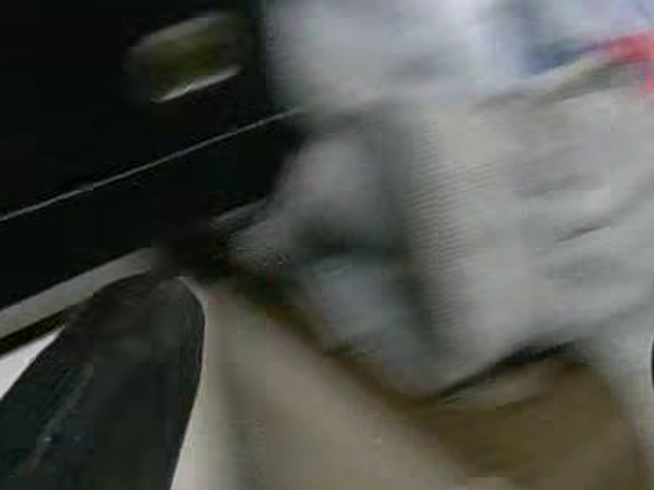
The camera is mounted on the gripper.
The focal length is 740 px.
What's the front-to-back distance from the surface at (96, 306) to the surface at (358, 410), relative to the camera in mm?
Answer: 153
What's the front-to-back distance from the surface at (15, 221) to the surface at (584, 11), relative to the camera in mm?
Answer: 110
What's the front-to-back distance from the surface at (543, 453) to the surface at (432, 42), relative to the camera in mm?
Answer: 97
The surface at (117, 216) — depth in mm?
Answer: 232
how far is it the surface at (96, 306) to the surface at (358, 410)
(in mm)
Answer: 165
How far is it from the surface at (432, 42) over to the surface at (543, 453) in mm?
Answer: 178
